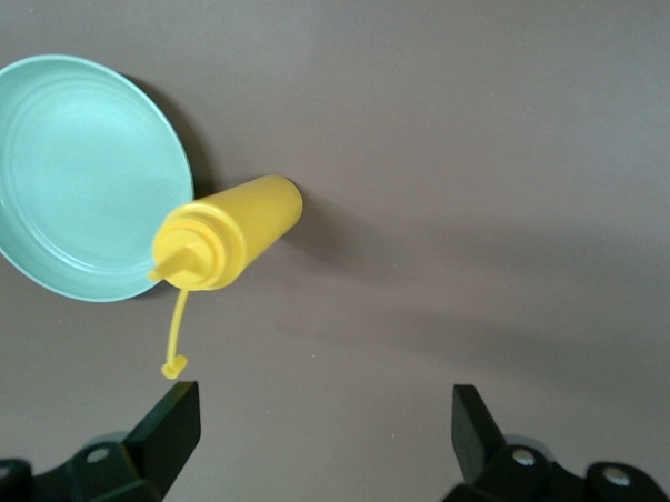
Of two statements, 'the mint-green plate located at x=95, y=169 is left of the centre' and 'the mint-green plate located at x=95, y=169 is right of the centre', which is false, the first or the second?
Answer:
the second
Which way should the yellow squeeze bottle located at x=208, y=240 be pushed to move it toward the nearest side edge of the photo, right or left?
Answer:
left
